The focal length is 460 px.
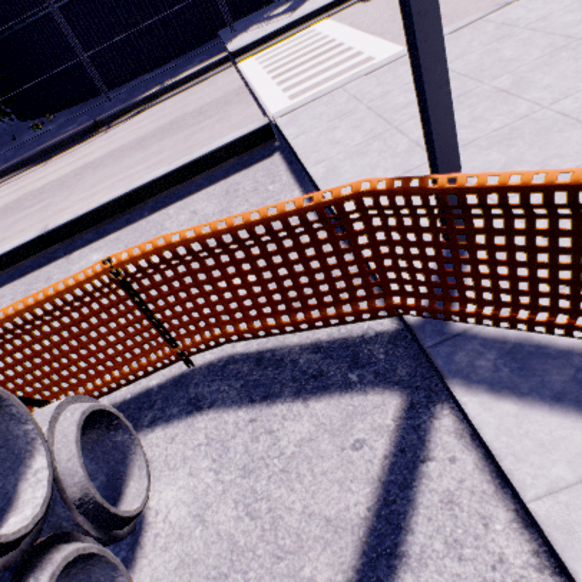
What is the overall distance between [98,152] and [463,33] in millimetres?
9437

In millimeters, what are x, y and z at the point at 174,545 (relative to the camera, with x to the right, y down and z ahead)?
(-788, 1725, 2925)

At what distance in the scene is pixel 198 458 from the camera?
343cm

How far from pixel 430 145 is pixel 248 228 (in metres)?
1.45

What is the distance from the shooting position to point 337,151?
6.39 meters

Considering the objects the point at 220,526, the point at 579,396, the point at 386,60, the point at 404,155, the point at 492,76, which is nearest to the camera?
the point at 579,396

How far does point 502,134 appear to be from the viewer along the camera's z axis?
509 cm

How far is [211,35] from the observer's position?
62.4ft

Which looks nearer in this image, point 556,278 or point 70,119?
point 556,278

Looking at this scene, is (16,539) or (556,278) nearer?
(16,539)

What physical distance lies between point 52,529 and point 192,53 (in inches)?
745

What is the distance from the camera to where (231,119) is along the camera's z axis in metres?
10.4

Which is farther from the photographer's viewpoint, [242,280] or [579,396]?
[242,280]

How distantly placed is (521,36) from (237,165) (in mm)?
4832

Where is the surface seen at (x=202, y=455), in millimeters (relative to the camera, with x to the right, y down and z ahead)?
(-680, 1283, 3435)

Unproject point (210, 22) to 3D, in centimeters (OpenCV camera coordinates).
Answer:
(-304, -1000, 1882)

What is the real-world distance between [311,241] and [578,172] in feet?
5.47

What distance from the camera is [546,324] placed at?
2.88 meters

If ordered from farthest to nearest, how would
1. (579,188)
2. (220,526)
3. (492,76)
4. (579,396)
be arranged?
(492,76) → (220,526) → (579,396) → (579,188)

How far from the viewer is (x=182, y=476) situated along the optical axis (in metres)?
3.35

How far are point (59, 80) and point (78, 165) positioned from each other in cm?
929

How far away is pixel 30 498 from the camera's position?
7.85ft

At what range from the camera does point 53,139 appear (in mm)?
16640
